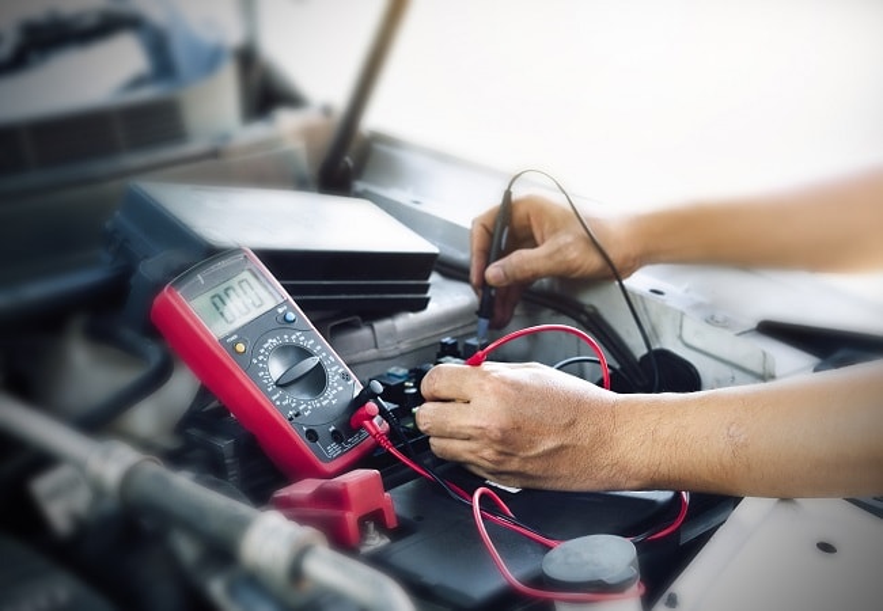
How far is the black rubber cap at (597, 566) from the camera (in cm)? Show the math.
Edge pixels: (541, 563), (639, 563)
Physical size ~ 7.2 cm
Size in pixels = 639 - 541 = 98 px
Focal length ~ 890 px
Depth = focal length * physical size / size in pixels = 890 * 7.2 / 98 = 65.4 cm
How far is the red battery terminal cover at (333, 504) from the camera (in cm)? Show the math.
Edge pixels: (271, 505), (383, 483)
Physical size ~ 9.7 cm
Size in pixels = sqrt((383 - 271)**2 + (505 - 483)**2) = 114 px
Depth = focal length * physical size / size in pixels = 890 * 9.7 / 114 = 75.7 cm
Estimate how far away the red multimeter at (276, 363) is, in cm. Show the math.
Edge pixels: (187, 270), (351, 465)
Physical size ~ 24.3 cm
Size in pixels = sqrt((351 - 187)**2 + (465 - 270)**2) = 255 px
Depth = focal length * physical size / size in pixels = 890 * 24.3 / 255 = 84.8 cm
